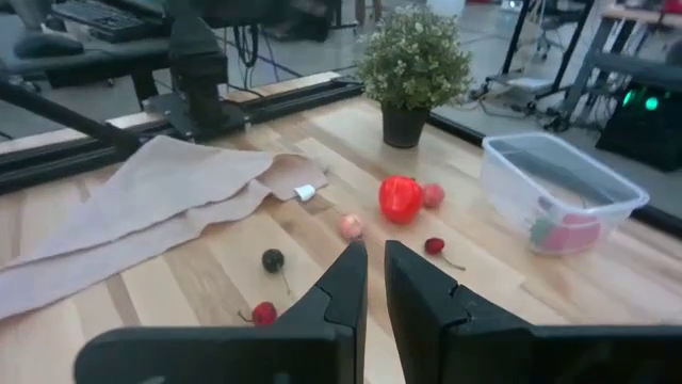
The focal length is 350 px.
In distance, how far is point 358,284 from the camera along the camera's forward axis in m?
0.075

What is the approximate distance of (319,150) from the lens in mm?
597

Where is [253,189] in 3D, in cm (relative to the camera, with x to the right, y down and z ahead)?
(-12.2, -0.6, 47.6)

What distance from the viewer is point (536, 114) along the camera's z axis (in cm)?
307.8

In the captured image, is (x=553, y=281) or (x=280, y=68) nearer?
(x=553, y=281)

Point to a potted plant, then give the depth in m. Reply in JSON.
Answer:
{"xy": [413, 59], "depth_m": 0.483}

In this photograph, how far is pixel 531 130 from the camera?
9.177ft

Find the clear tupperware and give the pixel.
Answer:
[559, 192]

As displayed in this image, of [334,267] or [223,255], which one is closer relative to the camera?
[334,267]

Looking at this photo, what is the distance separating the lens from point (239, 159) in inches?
21.34

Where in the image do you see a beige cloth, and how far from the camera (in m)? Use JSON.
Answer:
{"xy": [160, 203], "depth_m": 0.454}

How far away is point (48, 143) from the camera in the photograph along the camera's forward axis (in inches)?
22.39

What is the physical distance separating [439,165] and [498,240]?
17.9 centimetres

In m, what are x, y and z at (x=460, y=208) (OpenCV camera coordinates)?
(0.169, 0.021, 0.485)

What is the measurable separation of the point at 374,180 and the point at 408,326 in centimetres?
45.3

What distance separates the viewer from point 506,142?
0.482 meters

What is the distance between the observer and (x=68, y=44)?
0.774 meters

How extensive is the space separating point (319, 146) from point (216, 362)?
0.585m

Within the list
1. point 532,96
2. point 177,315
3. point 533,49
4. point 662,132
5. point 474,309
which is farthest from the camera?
point 533,49

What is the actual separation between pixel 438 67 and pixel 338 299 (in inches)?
19.22
